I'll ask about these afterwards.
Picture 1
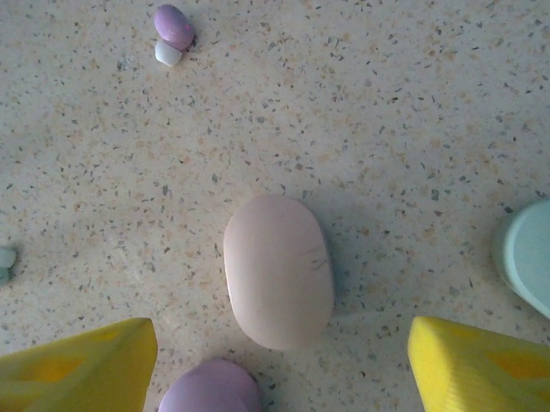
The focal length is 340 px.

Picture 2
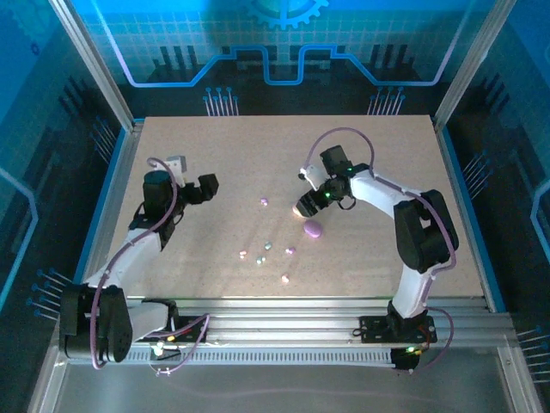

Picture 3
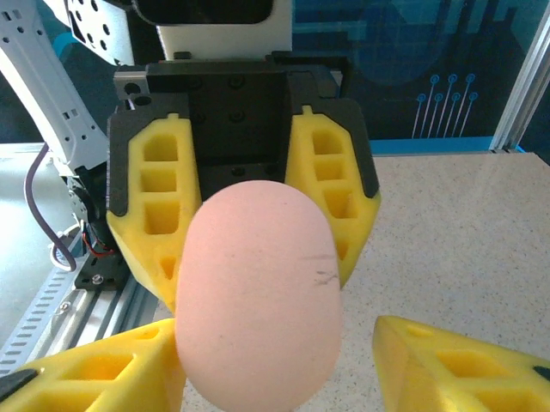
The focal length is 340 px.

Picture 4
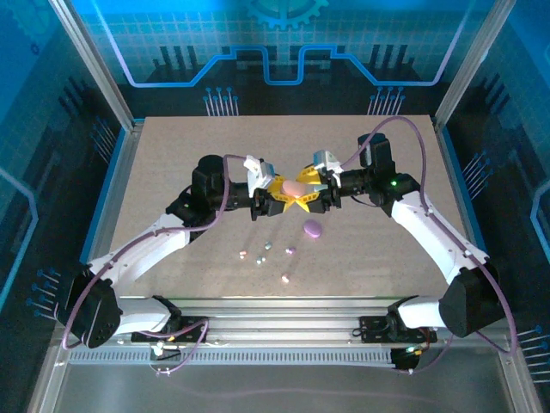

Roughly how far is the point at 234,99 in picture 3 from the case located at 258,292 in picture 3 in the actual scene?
Going straight from the point at 234,99 in picture 3 to the case located at 258,292 in picture 3 covers 86 mm.
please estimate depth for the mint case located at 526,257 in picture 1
Judging by eye, the mint case located at 526,257 in picture 1 is 110 mm from the camera.
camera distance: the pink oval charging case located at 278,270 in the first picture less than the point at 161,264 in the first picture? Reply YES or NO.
YES
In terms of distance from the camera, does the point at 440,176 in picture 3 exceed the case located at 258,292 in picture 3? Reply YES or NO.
YES
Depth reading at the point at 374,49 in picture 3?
The camera is separated from the point at 374,49 in picture 3 by 659 mm.
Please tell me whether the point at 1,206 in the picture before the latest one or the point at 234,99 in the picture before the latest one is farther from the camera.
For the point at 1,206 in the picture before the latest one versus the point at 234,99 in the picture before the latest one, the deeper object is the point at 1,206 in the picture before the latest one.
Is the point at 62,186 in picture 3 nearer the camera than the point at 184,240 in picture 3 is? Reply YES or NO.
NO
